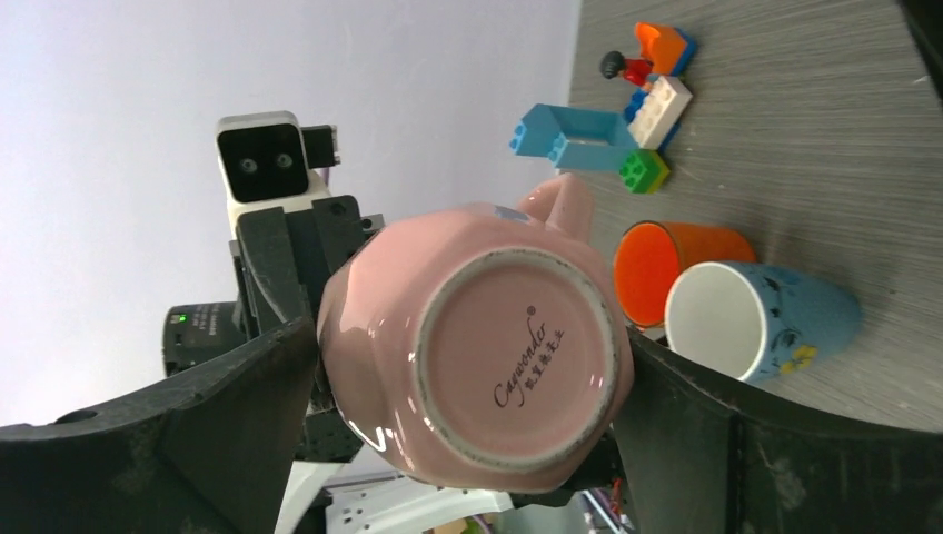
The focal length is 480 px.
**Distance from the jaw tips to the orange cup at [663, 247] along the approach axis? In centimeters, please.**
18 centimeters.

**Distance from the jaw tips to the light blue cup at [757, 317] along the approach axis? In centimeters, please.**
8 centimeters.

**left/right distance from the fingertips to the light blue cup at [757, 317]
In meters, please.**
Around 0.17 meters right.

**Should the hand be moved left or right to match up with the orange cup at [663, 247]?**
I'm going with right.

